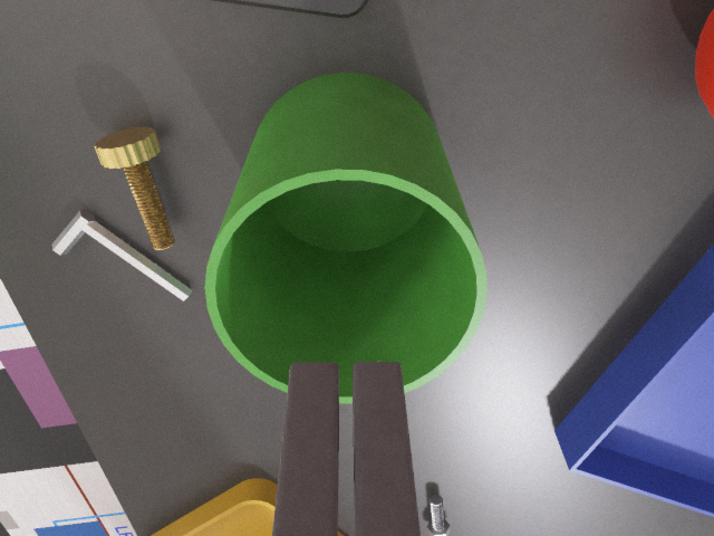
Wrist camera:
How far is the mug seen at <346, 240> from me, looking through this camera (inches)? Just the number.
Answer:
11.0
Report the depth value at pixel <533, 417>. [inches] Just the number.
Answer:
13.6
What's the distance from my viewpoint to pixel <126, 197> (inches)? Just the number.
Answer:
10.7
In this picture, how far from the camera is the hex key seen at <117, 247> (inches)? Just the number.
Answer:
10.9
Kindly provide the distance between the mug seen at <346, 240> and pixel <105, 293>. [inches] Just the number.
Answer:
4.8
